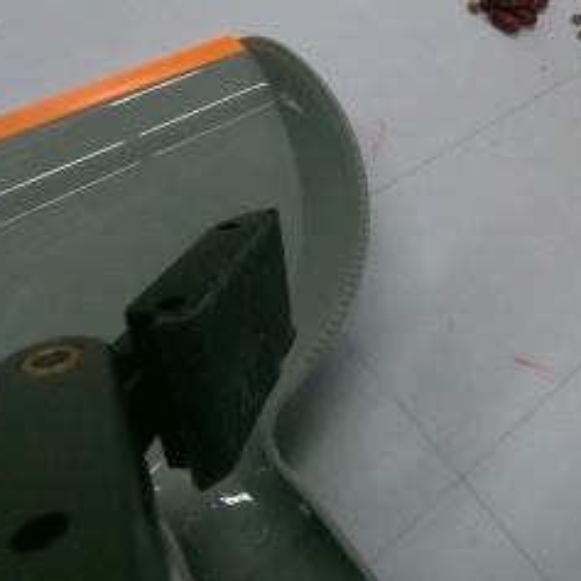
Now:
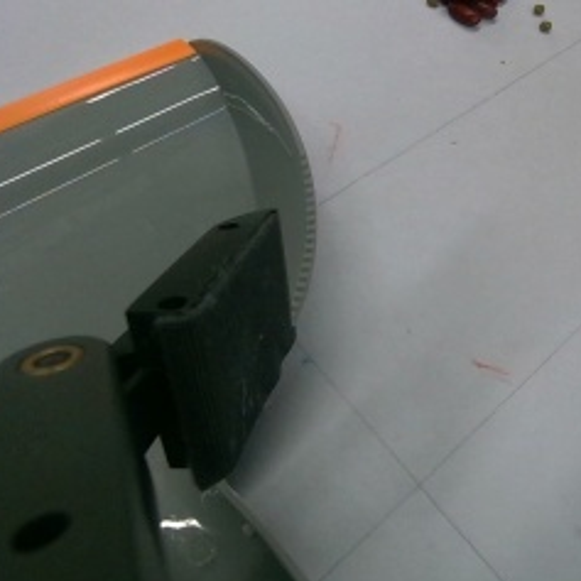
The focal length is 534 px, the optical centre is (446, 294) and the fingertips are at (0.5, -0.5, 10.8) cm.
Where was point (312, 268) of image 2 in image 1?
[365, 258]
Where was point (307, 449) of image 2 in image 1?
[352, 439]
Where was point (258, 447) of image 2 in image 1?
[304, 434]
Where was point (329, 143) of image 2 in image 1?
[373, 140]
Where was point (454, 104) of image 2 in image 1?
[495, 106]
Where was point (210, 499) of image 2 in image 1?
[264, 478]
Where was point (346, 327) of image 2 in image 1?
[390, 319]
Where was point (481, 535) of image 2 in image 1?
[523, 531]
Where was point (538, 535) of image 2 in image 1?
[577, 533]
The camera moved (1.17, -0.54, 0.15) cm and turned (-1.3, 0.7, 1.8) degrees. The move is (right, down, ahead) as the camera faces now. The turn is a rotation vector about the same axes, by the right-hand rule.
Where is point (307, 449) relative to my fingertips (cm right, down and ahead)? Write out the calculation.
In image 1: (352, 439)
Lens distortion: small
Without the rotation = (352, 439) rotated by (1.3, -0.7, -1.8) degrees = (350, 429)
Shift in x = 350 - 307 = 43 px
Pixels from centre = 350 - 446 = -96 px
Depth = (focal length · move right - pixels from centre · move ahead) / shift = (534 · 1.17 - (-96) · 0.15) / 43 = (624.78 - (-14.4)) / 43 = 639.18 / 43 = 14.9 cm
Right of the camera = (x - centre x) · depth / focal length = (307 - 446) · 14.9 / 534 = -3.9 cm
Down from the camera = (y - centre y) · depth / focal length = (449 - 294) · 14.9 / 534 = 4.3 cm
From the fingertips = (right, down, depth) - fingertips = (-3.9, 4.3, 14.9) - (0.5, -0.5, 10.8) = (-4.4, 4.8, 4.1) cm
Would closing now pinch that exact spot? no
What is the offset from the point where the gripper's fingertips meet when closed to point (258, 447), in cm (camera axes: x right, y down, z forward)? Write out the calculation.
In image 1: (304, 434)
Lens distortion: small
Without the rotation = (304, 434) rotated by (1.3, -0.7, -1.8) degrees = (302, 426)
Shift in x = 302 - 258 = 44 px
Pixels from centre = 302 - 446 = -144 px
Depth = (focal length · move right - pixels from centre · move ahead) / shift = (534 · 1.17 - (-144) · 0.15) / 44 = (624.78 - (-21.6)) / 44 = 646.38 / 44 = 14.7 cm
Right of the camera = (x - centre x) · depth / focal length = (258 - 446) · 14.7 / 534 = -5.2 cm
Down from the camera = (y - centre y) · depth / focal length = (447 - 294) · 14.7 / 534 = 4.2 cm
From the fingertips = (right, down, depth) - fingertips = (-5.2, 4.2, 14.7) - (0.5, -0.5, 10.8) = (-5.7, 4.7, 3.9) cm
Would closing now pinch that exact spot? no
